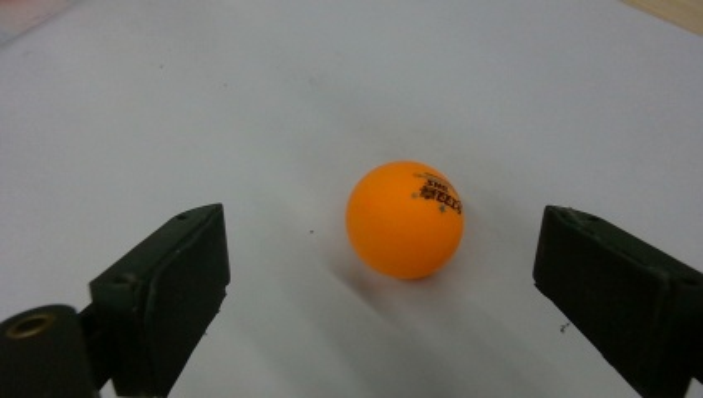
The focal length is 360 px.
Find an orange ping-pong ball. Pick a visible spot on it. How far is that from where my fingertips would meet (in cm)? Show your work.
Where the fingertips would meet: at (379, 219), depth ≈ 11.2 cm
Orange ping-pong ball: at (405, 219), depth ≈ 10.5 cm
Forward = object depth − fingertip depth = 10.5 − 11.2 = -0.7 cm
Right of the fingertips ≈ 0.7 cm
Down from the fingertips ≈ 0.0 cm
Total distance = √(forward² + right² + down²) = √((-0.7)² + 0.7² + 0.0²) = 1.0 cm
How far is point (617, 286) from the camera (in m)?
0.069
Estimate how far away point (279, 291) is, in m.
0.133
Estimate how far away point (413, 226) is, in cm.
10.5
